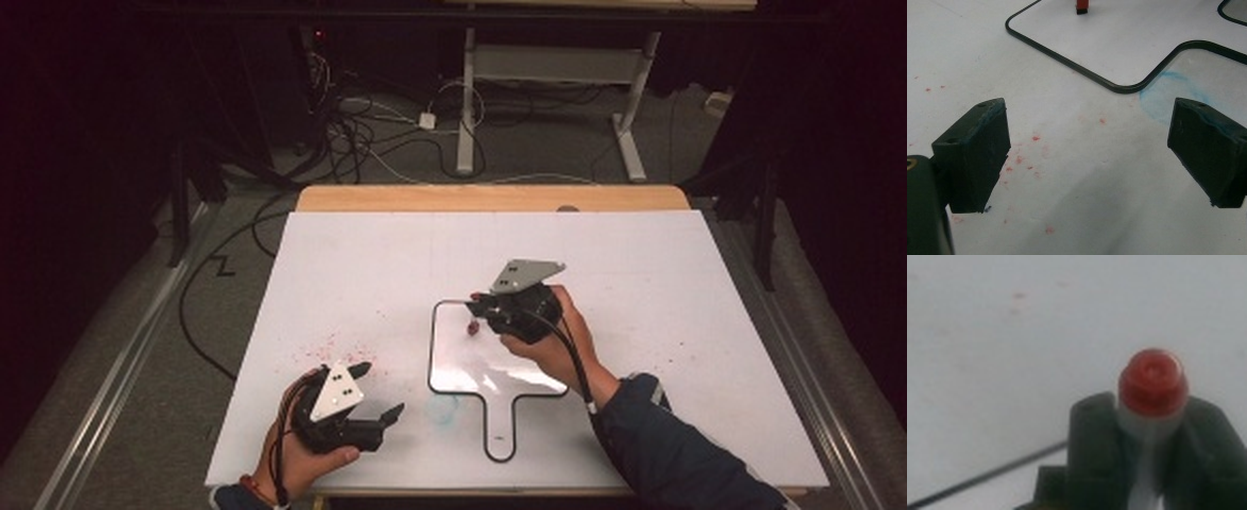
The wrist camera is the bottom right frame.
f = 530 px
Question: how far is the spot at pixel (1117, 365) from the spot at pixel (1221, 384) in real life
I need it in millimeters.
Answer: 49 millimeters

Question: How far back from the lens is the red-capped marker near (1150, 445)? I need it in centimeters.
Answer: 9.2 centimeters

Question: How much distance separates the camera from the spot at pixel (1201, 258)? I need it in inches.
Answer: 12.1 inches

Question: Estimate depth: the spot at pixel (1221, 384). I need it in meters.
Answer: 0.244 meters

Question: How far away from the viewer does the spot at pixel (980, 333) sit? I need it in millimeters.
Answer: 252 millimeters

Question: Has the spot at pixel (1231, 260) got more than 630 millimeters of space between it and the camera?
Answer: no

